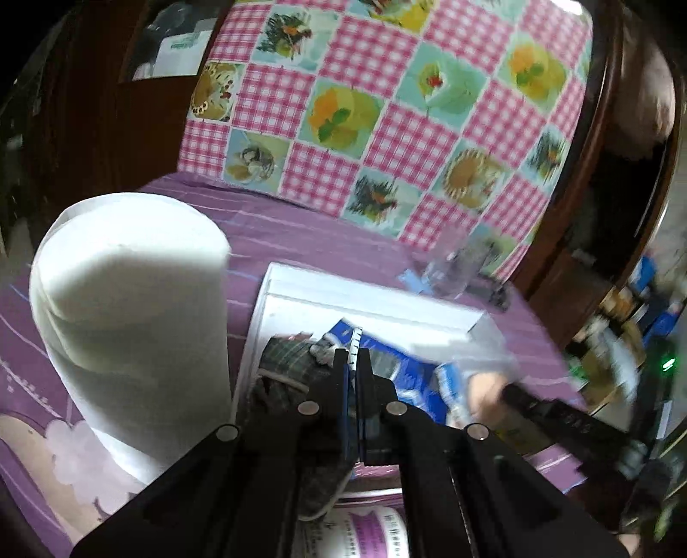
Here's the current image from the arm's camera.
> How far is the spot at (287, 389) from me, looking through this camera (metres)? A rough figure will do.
about 0.12 m
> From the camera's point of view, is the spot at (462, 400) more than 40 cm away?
no
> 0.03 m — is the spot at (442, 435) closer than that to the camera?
no
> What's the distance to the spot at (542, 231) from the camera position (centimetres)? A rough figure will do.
about 48 cm
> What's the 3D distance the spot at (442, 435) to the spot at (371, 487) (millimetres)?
about 99 mm
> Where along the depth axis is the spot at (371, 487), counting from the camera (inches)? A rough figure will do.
about 5 in
